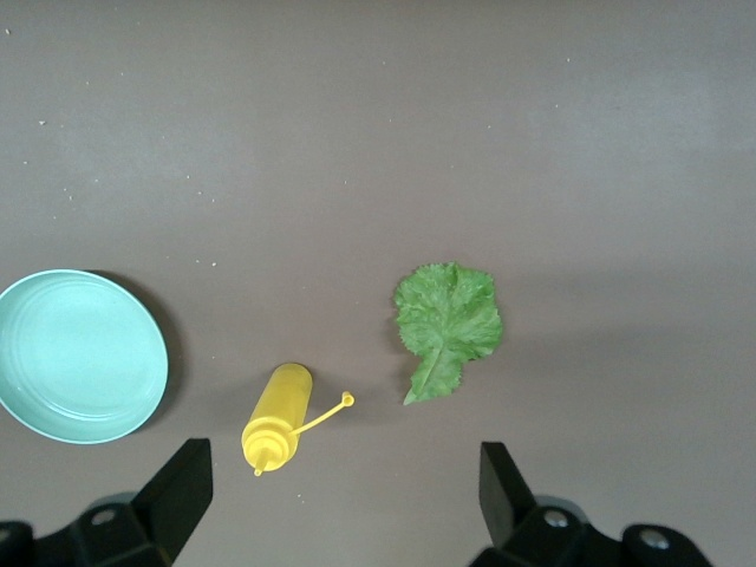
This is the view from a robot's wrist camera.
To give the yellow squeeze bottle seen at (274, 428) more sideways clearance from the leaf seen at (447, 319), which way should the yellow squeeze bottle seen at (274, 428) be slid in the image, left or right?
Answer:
left
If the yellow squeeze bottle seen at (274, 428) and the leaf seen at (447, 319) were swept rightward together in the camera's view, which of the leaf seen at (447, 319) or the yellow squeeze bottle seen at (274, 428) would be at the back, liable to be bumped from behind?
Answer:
the yellow squeeze bottle
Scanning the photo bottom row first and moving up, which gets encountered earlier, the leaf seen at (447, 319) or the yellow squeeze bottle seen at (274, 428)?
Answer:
the yellow squeeze bottle
